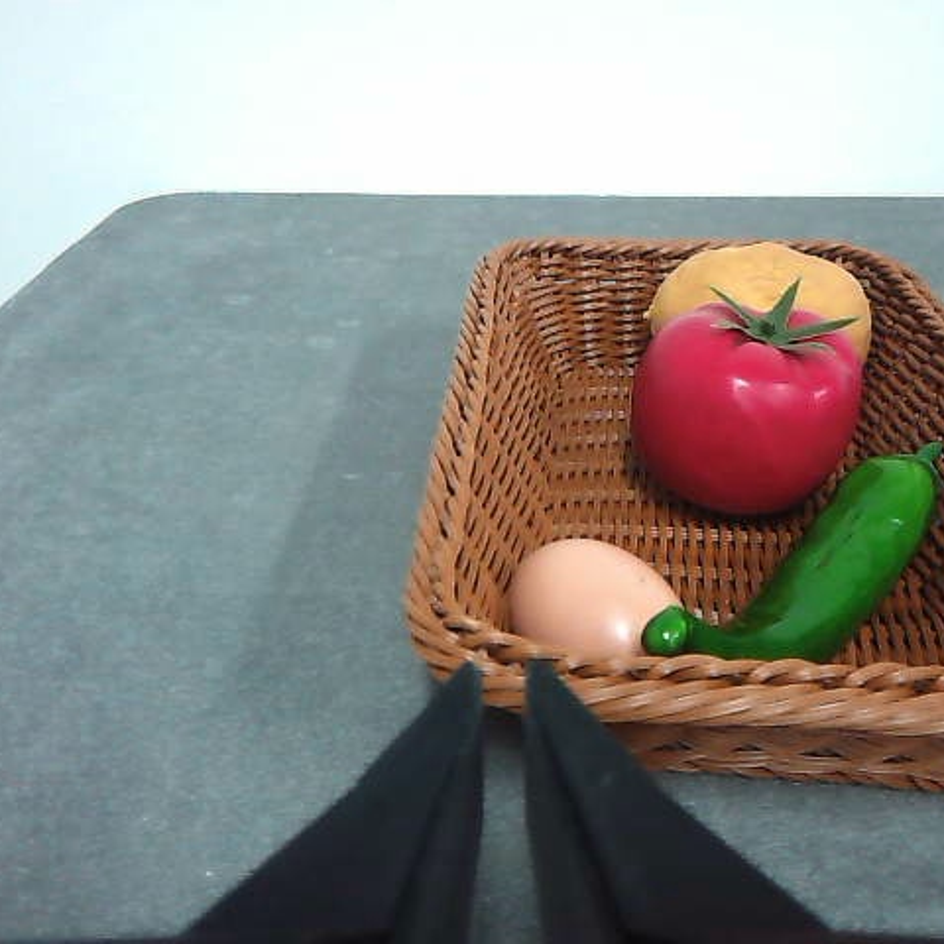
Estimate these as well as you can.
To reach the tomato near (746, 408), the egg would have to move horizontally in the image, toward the right.
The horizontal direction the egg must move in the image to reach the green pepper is right.
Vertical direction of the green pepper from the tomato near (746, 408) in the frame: down
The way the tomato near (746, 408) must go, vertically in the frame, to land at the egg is down.
